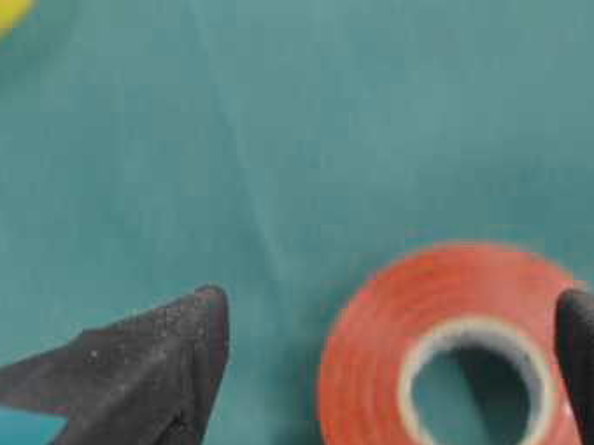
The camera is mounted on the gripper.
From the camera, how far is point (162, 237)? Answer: Roughly 0.270m
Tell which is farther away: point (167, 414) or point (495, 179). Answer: Point (495, 179)
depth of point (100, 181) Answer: Roughly 0.275m
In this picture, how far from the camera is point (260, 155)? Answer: Roughly 0.278m
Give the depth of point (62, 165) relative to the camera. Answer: Roughly 0.277m
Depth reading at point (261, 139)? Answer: Roughly 0.279m
